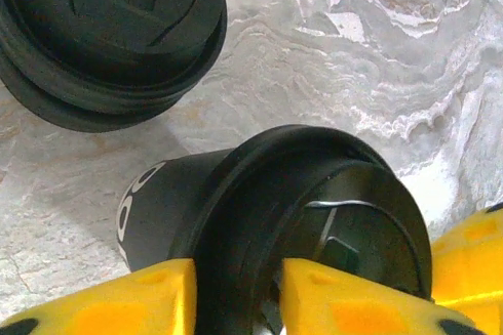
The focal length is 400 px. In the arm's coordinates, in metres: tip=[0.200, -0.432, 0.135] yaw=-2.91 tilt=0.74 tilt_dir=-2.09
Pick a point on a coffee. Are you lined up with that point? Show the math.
Coffee: pixel (350, 223)
Spot straight below the gripper: (236, 281)
Offset right in the picture ≈ 0.036 m
Offset up in the picture ≈ 0.010 m
Picture right, in the arm's axes = (cos(yaw), sin(yaw)) = (cos(-2.91), sin(-2.91)) = (-0.973, -0.230)
Picture up, in the arm's axes = (-sin(yaw), cos(yaw)) = (0.230, -0.973)
Move = offset right · picture right + offset up · picture up = 0.036 · (-0.973, -0.230) + 0.010 · (0.230, -0.973) = (-0.033, -0.018) m
New position = tip + move = (0.200, -0.432) + (-0.033, -0.018) = (0.167, -0.450) m
Distance to move = √((-0.033)² + (-0.018)²) = 0.038 m
Lined up (within 0.02 m)? 0.038 ≥ 0.02, so no
